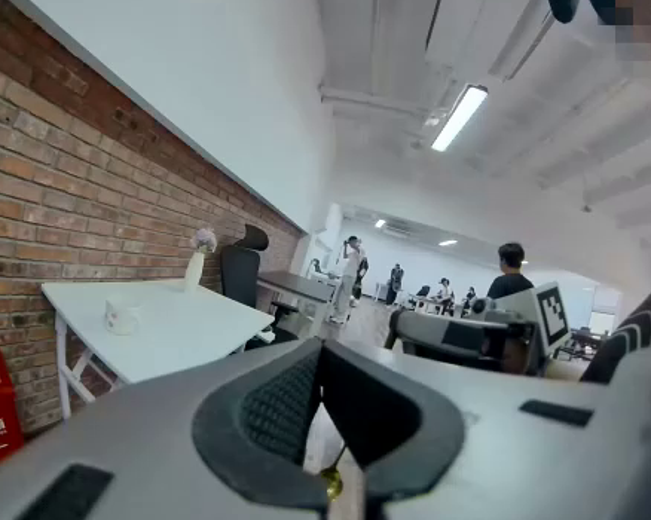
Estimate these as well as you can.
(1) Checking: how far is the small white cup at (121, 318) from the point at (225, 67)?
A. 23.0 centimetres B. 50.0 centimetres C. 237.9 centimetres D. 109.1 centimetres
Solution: D
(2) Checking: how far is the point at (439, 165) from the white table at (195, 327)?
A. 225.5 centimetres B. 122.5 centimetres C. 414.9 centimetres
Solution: C
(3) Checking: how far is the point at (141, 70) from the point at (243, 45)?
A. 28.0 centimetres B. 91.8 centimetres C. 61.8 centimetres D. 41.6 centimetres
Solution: C
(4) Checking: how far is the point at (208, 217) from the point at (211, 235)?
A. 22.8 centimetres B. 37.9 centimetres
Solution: B
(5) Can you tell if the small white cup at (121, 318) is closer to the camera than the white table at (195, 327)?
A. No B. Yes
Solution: B
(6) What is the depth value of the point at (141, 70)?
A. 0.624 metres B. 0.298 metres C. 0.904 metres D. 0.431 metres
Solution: D
